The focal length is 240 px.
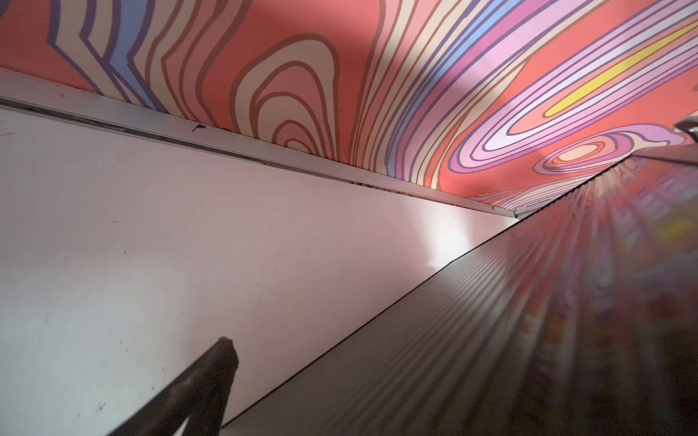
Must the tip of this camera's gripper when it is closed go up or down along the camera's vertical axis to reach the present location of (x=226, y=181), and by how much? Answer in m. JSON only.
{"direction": "up", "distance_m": 0.077}

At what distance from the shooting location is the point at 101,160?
0.523 feet

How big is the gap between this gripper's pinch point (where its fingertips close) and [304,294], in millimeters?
129

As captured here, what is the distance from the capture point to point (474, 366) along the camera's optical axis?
0.087 meters

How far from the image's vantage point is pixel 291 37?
177 millimetres

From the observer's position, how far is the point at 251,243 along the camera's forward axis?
20.2cm

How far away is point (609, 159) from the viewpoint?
47.6 centimetres

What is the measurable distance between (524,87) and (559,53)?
3.7cm

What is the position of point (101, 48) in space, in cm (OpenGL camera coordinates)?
(-16.2, 10.2, -15.8)

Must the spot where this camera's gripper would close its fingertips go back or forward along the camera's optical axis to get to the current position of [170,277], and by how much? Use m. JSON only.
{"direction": "forward", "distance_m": 0.068}

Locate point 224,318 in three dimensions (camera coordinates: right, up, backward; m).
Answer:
(-0.090, -0.070, -0.174)

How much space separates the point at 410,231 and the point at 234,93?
25.7 cm

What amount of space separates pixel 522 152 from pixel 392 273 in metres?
0.296

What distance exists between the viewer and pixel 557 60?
0.238m

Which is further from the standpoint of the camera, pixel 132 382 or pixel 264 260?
pixel 264 260

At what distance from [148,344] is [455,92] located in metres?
0.319

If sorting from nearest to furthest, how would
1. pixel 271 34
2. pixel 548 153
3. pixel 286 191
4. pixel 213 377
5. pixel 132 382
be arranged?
1. pixel 213 377
2. pixel 132 382
3. pixel 271 34
4. pixel 286 191
5. pixel 548 153

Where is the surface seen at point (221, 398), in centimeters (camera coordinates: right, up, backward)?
(-4.6, -6.3, -8.8)

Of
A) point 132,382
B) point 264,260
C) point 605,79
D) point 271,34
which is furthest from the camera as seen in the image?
point 605,79

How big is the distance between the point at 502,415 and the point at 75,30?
27.3 cm

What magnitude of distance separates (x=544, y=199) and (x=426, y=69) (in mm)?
631

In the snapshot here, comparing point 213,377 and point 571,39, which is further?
point 571,39

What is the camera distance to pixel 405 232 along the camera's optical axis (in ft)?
1.102

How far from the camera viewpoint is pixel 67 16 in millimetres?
142

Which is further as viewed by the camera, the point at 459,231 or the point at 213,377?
the point at 459,231

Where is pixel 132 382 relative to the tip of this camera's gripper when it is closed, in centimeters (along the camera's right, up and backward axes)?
(-12.3, -3.8, -4.2)

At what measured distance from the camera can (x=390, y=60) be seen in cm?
20.7
